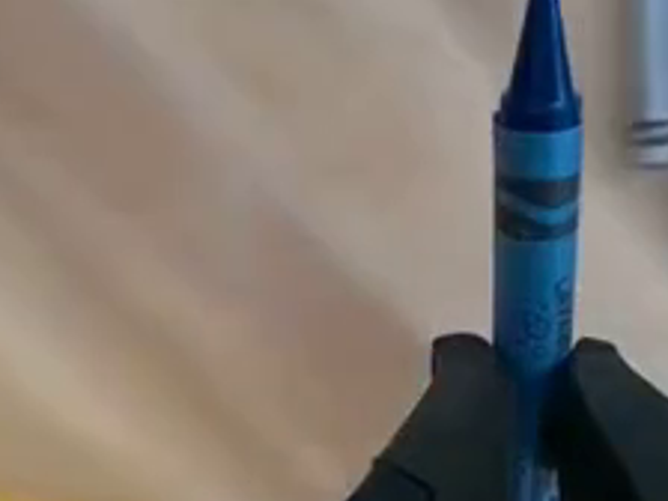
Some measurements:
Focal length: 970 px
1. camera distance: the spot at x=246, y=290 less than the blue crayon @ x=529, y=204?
No
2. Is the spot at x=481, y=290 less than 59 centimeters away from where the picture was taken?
Yes
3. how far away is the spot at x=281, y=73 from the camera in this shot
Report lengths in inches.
About 8.9 inches
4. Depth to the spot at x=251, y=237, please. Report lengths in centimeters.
About 23.8 centimeters
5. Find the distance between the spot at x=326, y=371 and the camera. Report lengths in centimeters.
About 25.1 centimeters
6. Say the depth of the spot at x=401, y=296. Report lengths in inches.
About 9.7 inches
